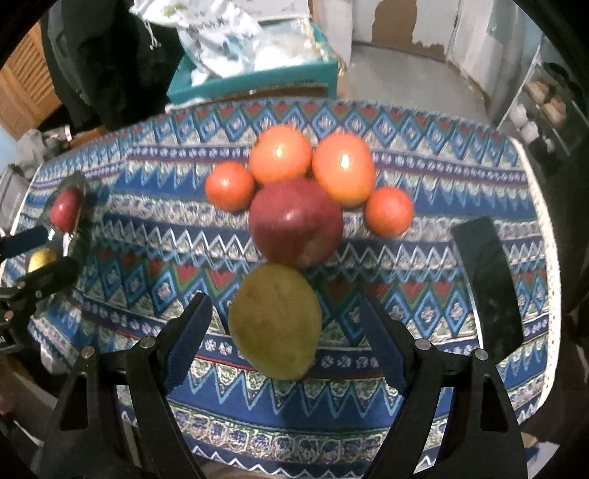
How wide do my fingers need to spread to hold the dark red apple? A rough figure will do. Answer: 0.07 m
Compute the norm of the vector from the mango at (x=274, y=320) to the dark red apple at (x=296, y=220). A rough figure will do. Answer: 0.07 m
